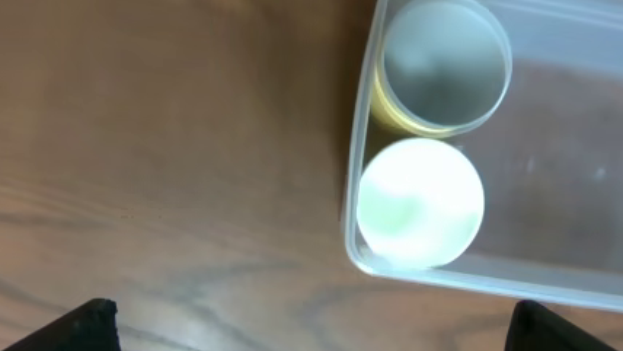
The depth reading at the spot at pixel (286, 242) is 35.5 centimeters.
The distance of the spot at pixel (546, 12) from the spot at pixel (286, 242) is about 23.2 centimeters.
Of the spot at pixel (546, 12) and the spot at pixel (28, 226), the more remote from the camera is the spot at pixel (28, 226).
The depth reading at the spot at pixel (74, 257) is 34.0 centimeters.
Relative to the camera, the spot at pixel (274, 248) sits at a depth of 35.4 centimeters.
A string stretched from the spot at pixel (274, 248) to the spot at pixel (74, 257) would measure 14.4 centimeters.
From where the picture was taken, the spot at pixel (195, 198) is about 35.0 centimeters away.
